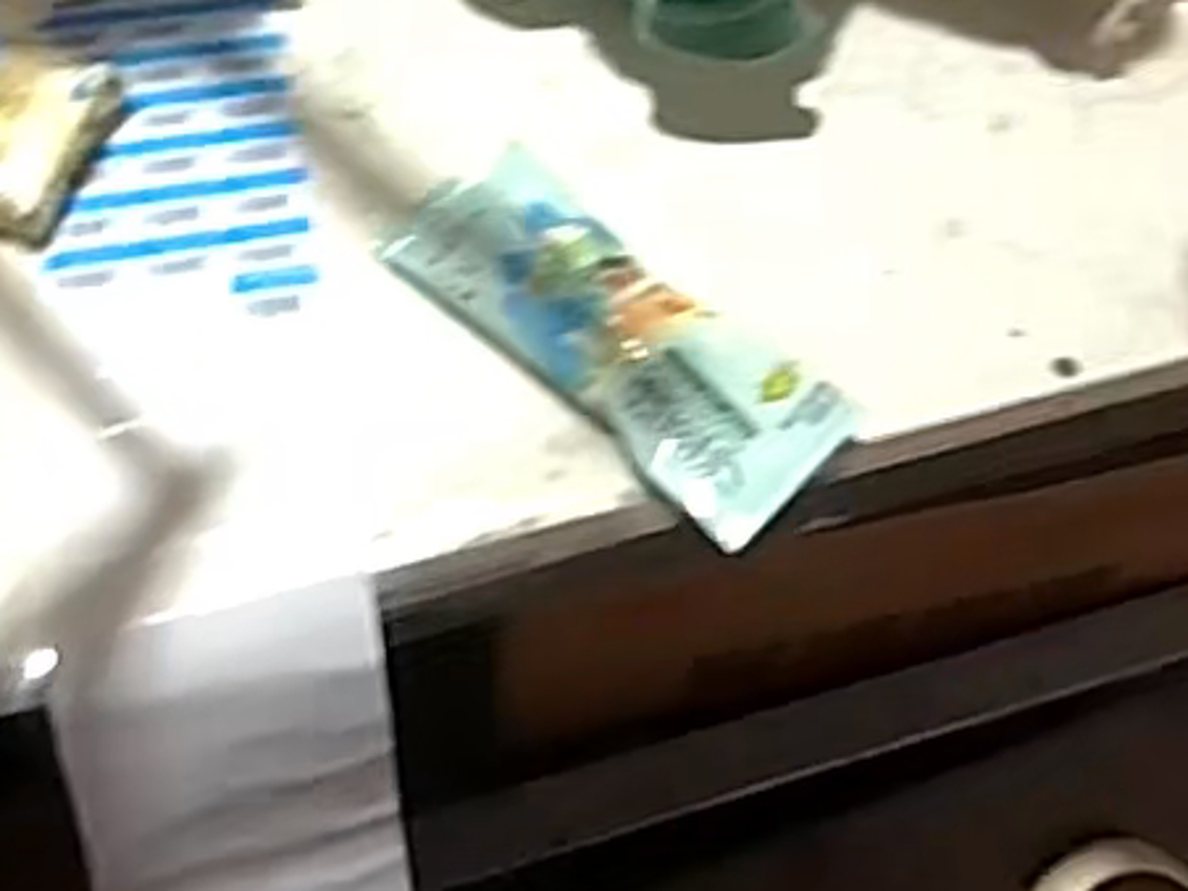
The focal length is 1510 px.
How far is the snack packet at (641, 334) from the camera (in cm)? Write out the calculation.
Endpoints: (441, 183), (804, 492)
Real size: about 18.3 cm
Size in pixels = sqrt((804 - 441)^2 + (492 - 183)^2) = 477 px
Depth = focal length * real size / size in pixels = 1510 * 18.3 / 477 = 57.9 cm
